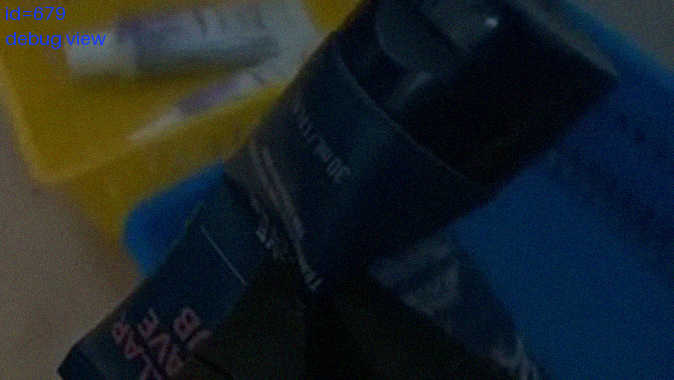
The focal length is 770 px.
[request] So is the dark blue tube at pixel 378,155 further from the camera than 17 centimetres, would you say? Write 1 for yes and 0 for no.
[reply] 0
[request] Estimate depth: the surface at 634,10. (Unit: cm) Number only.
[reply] 151.2
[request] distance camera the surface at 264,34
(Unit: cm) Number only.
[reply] 30.0
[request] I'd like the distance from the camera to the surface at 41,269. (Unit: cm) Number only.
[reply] 25.2
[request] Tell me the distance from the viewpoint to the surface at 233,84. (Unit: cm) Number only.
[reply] 28.9
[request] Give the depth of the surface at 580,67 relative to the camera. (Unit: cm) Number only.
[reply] 8.7
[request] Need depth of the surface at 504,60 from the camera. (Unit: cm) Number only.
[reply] 8.7
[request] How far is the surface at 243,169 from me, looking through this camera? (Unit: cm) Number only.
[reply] 10.8
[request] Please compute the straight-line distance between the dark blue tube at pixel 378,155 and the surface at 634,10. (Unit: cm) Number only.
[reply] 155.6
